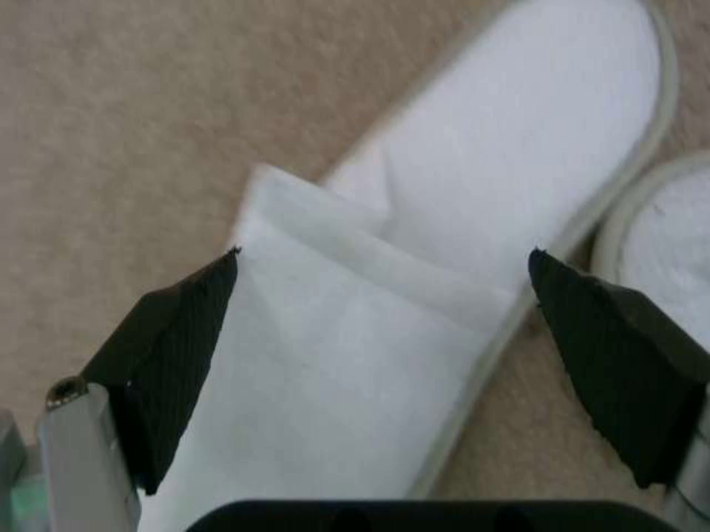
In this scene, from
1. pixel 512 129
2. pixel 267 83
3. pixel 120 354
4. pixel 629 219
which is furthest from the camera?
pixel 267 83

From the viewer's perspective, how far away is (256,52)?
0.18 m

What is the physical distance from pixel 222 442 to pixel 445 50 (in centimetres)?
16.8

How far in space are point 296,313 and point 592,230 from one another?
0.12m

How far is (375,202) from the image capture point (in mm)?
155

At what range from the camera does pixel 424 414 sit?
0.14 m

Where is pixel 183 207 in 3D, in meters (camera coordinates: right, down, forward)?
(-0.083, -0.021, 0.170)

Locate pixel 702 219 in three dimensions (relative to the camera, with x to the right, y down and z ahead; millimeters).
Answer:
(114, -11, 115)

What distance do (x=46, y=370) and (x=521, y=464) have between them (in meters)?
0.20

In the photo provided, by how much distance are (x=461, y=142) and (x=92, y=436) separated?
0.14m

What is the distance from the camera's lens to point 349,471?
137 millimetres

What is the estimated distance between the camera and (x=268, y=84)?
18.0 cm

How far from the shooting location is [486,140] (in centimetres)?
15.2

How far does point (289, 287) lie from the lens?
0.508ft

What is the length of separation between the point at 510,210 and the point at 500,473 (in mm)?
77

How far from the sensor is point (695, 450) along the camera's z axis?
0.217 feet

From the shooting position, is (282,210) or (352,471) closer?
(352,471)

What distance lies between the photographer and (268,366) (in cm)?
15.0

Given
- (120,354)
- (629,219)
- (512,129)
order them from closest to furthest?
(120,354), (629,219), (512,129)

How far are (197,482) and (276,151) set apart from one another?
0.373 feet

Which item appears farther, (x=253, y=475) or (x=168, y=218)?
(x=168, y=218)

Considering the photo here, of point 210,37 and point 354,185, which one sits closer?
point 354,185

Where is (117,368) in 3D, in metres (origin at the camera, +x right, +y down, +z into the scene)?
(-0.048, 0.016, 0.071)
